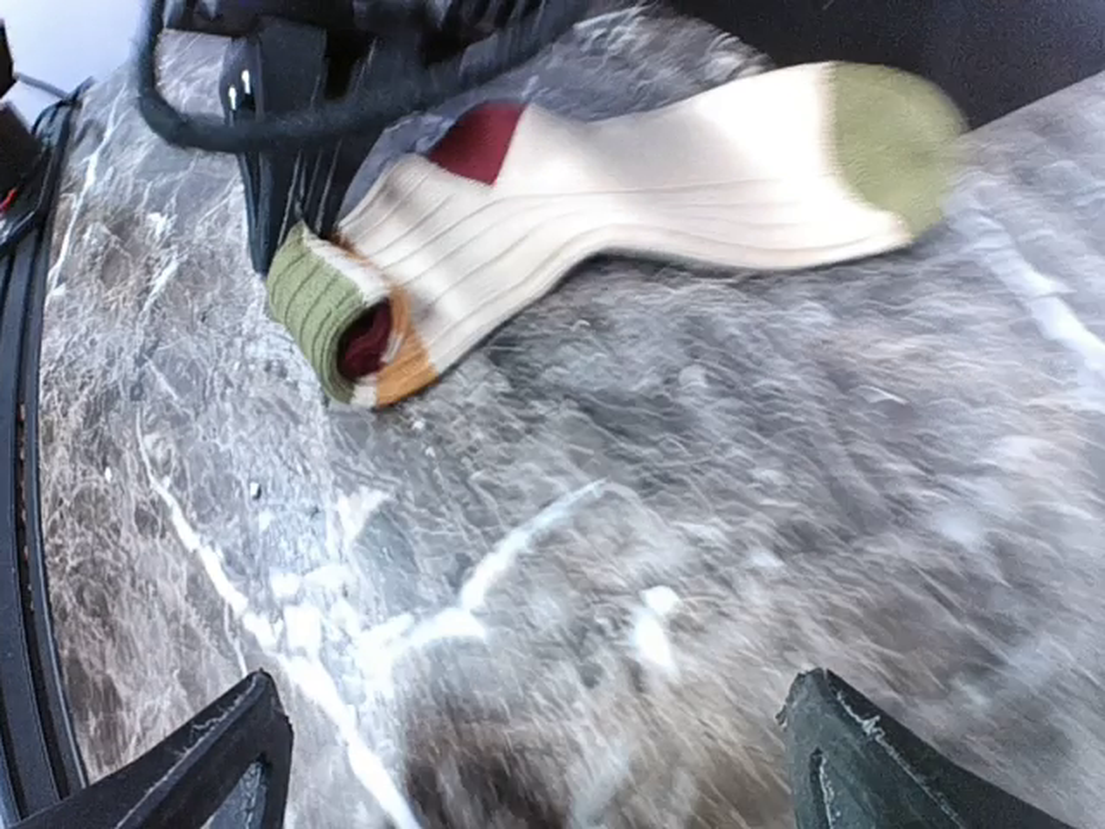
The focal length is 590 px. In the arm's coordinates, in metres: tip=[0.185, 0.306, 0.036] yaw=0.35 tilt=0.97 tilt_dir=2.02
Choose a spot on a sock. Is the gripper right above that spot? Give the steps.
Sock: pixel (812, 164)
Where the gripper would land: (556, 717)
Gap right in the image ≈ 0.086 m
Gap up in the image ≈ 0.144 m
Image right, in the arm's axes = (cos(yaw), sin(yaw)) = (cos(0.35), sin(0.35)) = (0.939, 0.343)
Image up, in the arm's axes = (-sin(yaw), cos(yaw)) = (-0.343, 0.939)
Move = gap right · image right + gap up · image up = 0.086 · (0.939, 0.343) + 0.144 · (-0.343, 0.939) = (0.031, 0.165) m
New position = tip + move = (0.185, 0.306) + (0.031, 0.165) = (0.216, 0.471) m
Length of the move = √(0.031² + 0.165²) = 0.168 m
Lined up (within 0.02 m)? 0.168 ≥ 0.02, so no
